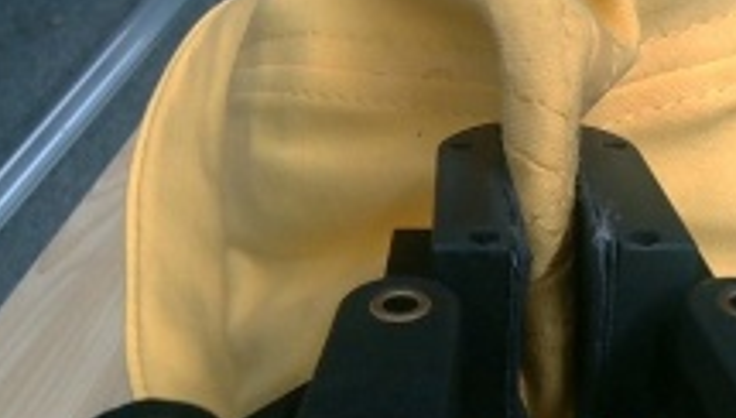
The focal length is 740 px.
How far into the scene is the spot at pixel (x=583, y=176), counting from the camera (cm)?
approx. 9.3 centimeters
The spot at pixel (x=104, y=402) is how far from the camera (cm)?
approx. 46.6 centimeters
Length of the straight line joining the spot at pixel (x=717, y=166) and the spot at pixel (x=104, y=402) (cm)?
approx. 41.5 centimeters
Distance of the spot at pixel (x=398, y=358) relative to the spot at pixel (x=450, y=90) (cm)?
approx. 7.6 centimeters
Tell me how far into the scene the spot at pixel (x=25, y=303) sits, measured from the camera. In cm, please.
approx. 50.3 centimeters
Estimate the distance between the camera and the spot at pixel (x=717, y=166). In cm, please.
approx. 13.5 centimeters
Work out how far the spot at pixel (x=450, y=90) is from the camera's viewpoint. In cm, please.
approx. 13.3 centimeters
